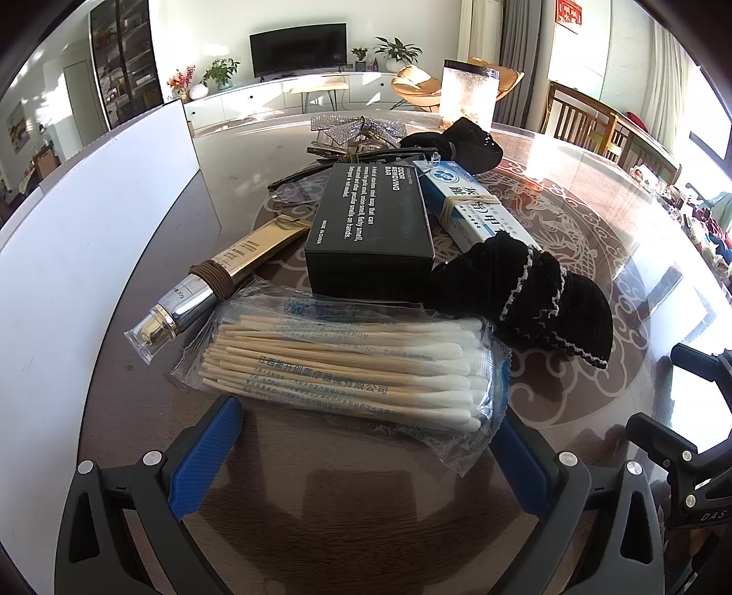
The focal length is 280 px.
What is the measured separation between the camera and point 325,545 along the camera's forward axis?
8.1 cm

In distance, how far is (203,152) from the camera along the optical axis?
1.052ft

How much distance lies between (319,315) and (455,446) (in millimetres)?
80

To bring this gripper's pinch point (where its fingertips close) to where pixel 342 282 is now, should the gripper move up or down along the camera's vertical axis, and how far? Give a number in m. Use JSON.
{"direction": "up", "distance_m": 0.052}

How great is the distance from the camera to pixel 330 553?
79 millimetres

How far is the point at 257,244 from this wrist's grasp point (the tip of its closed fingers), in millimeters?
104

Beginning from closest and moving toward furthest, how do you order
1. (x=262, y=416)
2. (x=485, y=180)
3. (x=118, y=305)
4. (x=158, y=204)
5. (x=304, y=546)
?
(x=304, y=546)
(x=262, y=416)
(x=118, y=305)
(x=158, y=204)
(x=485, y=180)

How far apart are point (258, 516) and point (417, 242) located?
0.454 feet

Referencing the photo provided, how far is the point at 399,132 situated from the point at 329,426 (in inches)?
9.64

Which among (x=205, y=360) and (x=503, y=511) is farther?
(x=205, y=360)

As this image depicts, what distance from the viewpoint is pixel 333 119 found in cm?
20.0

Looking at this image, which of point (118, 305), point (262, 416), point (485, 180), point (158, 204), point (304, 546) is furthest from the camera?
point (485, 180)

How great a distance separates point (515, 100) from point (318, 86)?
173.5 cm

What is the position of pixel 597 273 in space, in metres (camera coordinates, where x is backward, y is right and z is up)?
(-0.168, 0.196, 0.036)

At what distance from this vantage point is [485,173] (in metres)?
0.253

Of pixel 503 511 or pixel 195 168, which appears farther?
pixel 195 168

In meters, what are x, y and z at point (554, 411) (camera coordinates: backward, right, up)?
(-0.110, 0.097, -0.047)

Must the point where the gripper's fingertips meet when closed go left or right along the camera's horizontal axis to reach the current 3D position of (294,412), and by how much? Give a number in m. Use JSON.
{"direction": "left", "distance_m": 0.028}

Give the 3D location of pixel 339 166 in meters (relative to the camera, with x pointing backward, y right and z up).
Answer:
(-0.176, -0.014, 0.105)

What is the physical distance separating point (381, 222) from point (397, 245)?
0.019 m

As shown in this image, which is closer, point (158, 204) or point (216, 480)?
point (216, 480)

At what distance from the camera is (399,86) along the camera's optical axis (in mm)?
1415

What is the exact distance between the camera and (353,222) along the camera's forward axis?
0.436 feet

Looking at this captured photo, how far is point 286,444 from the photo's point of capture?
106mm

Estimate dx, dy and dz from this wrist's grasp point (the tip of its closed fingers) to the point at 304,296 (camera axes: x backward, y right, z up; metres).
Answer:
(-0.006, -0.026, 0.045)

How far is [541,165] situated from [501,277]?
0.347m

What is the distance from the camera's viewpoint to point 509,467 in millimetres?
77
